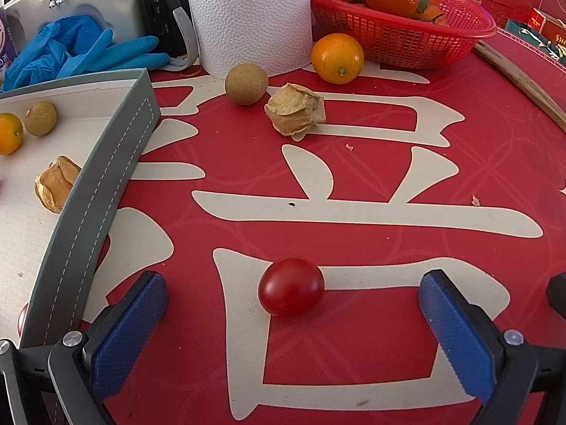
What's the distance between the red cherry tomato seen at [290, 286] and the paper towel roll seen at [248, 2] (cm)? 15.1 cm
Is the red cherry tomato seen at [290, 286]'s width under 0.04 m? Yep
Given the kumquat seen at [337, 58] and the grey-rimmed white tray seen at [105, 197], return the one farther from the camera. The kumquat
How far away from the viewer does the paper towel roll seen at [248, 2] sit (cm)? 14.8 cm
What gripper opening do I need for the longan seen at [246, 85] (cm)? 2.6 cm
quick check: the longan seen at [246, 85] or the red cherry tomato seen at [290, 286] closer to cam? The red cherry tomato
